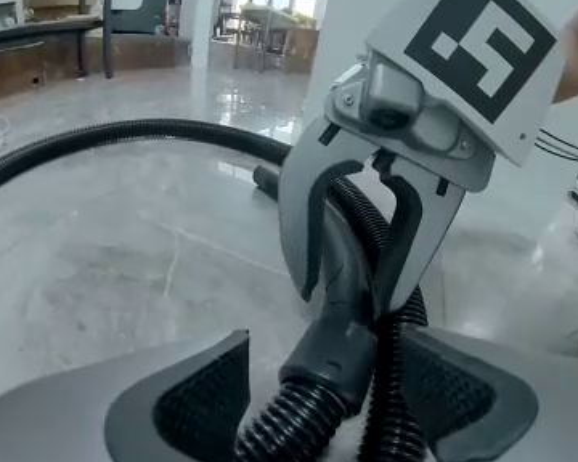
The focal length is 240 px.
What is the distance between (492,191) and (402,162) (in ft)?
1.80

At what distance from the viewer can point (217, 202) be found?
305 mm

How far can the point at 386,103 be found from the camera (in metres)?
0.09

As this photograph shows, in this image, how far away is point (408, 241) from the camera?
13.4 cm

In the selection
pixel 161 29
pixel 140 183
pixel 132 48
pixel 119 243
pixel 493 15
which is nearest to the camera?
pixel 493 15

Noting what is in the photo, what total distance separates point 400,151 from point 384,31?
0.06m

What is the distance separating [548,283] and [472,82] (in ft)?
1.29

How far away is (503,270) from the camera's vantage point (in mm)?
265

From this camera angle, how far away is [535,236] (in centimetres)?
35.4

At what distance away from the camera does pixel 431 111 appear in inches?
3.68

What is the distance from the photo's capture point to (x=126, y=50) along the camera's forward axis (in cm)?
148.8

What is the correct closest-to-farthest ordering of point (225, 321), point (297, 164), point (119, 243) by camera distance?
point (297, 164) → point (225, 321) → point (119, 243)

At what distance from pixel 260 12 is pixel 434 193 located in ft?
11.48

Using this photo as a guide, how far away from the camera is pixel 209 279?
216mm

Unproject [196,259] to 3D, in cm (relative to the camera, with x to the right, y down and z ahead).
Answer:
(-8.9, 2.7, 23.2)

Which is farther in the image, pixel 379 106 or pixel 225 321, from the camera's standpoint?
pixel 225 321

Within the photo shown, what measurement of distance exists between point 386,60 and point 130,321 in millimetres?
235

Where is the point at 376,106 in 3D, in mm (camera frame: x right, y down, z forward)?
(35, -51, 88)

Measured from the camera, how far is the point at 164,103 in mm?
713

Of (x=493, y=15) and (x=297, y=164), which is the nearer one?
(x=493, y=15)

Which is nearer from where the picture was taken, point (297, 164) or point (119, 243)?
point (297, 164)

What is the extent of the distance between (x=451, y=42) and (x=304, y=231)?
0.12m

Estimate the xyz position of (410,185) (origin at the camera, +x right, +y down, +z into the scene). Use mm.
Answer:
(67, -25, 122)
